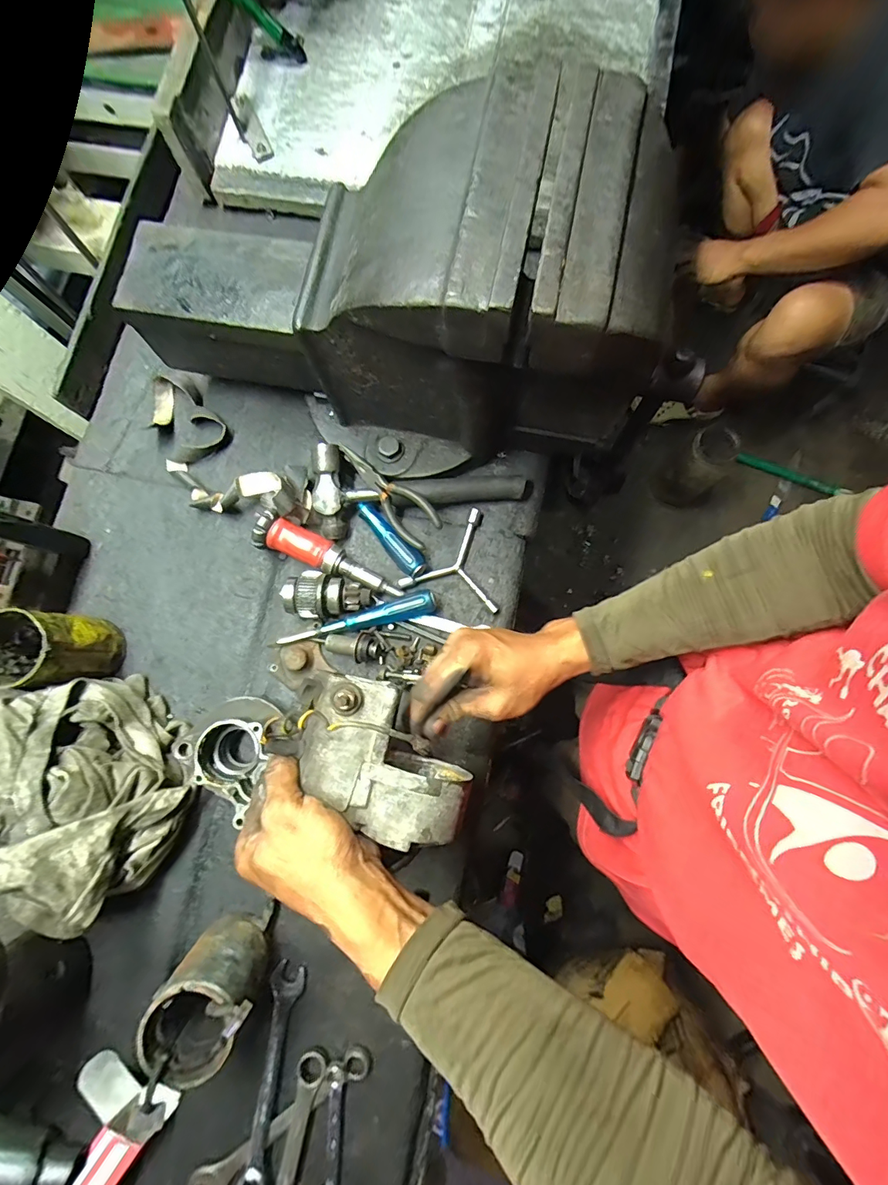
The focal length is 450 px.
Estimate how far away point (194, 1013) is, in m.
0.360
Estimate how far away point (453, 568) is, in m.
0.514
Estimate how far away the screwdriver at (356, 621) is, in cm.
50.6
